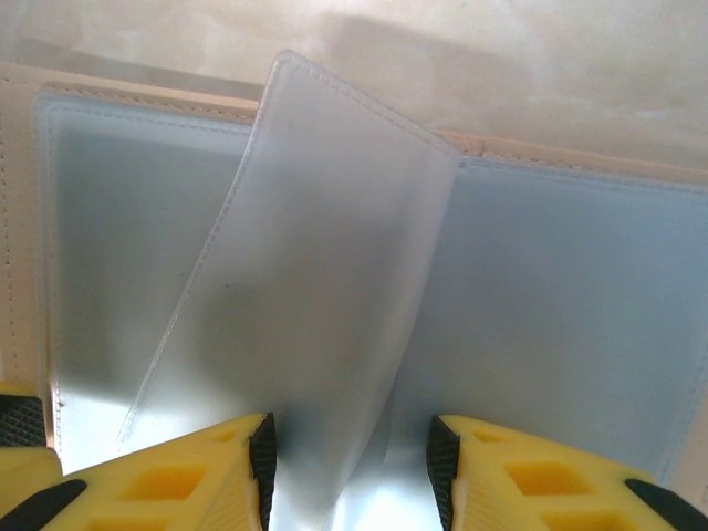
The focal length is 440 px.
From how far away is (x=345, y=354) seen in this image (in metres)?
0.089

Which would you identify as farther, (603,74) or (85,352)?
(85,352)

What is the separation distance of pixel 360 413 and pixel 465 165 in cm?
5.5

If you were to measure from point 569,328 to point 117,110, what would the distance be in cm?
10.4

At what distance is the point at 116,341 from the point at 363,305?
2.37 inches

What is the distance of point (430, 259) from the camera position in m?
0.085

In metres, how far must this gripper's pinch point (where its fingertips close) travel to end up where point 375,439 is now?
0.005

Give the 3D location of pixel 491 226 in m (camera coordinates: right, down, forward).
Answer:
(0.026, -0.008, 0.084)

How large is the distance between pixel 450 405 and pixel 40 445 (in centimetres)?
9.7

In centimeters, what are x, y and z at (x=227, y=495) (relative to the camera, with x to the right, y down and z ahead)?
(-1.9, 3.3, 6.3)

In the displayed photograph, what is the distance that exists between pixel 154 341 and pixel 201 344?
0.50 inches

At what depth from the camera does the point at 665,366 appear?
0.270ft

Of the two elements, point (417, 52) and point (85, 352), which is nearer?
point (417, 52)

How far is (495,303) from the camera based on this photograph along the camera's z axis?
8.6 cm

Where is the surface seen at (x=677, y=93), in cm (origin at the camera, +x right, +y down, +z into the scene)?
(5.6, -3.1, 7.5)

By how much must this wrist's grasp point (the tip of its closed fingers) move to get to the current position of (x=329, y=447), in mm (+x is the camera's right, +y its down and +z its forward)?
(-6, 4, 2)

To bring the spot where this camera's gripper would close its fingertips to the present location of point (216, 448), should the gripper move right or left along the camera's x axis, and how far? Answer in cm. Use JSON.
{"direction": "left", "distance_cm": 2.4}

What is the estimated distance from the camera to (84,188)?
0.099 metres

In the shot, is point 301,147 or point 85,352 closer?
point 301,147

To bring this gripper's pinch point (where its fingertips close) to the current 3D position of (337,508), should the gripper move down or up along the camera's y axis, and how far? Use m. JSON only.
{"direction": "down", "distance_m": 0.019}

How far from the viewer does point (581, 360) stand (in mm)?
85

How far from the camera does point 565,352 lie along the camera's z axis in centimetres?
8.5

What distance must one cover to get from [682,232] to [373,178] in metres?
0.057

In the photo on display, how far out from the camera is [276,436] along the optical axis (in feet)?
0.315

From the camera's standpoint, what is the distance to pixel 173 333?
9.6 centimetres
